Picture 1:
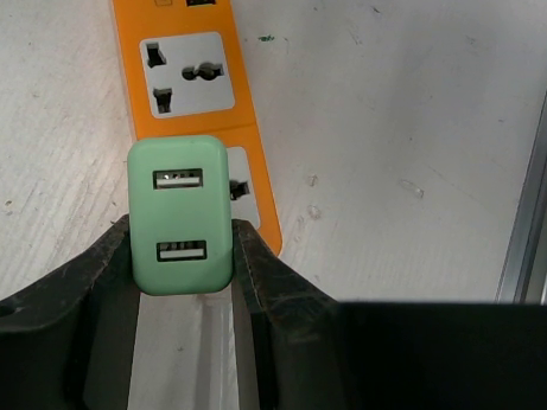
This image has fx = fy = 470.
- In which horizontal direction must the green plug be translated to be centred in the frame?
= right
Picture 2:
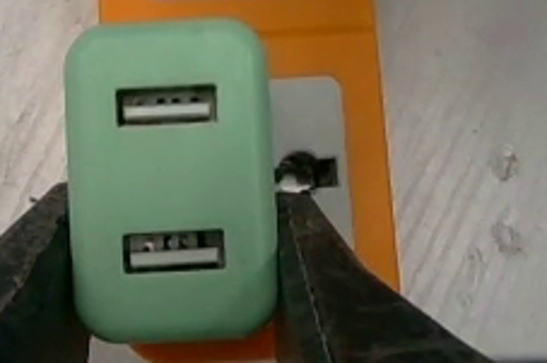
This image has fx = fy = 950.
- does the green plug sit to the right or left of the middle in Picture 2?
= left
